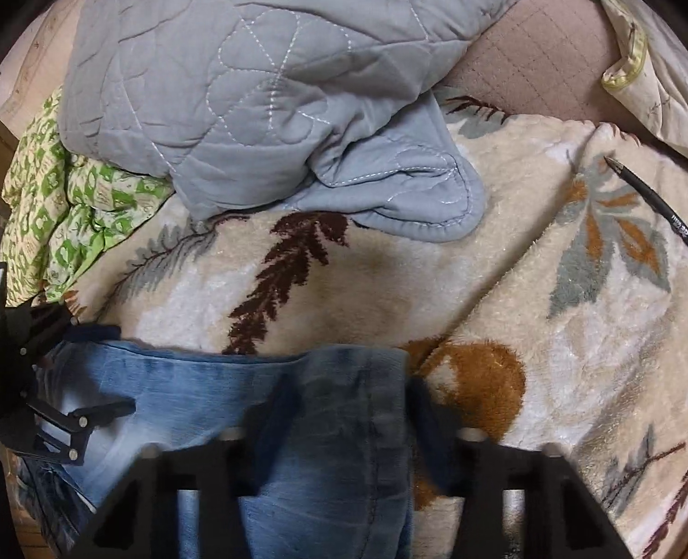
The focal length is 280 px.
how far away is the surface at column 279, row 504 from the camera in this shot 10.3 cm
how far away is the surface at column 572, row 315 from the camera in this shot 11.3 cm
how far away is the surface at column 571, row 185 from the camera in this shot 13.8 cm
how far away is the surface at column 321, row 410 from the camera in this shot 11.3 cm
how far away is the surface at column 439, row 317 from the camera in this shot 13.2 cm
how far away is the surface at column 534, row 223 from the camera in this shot 13.9 cm
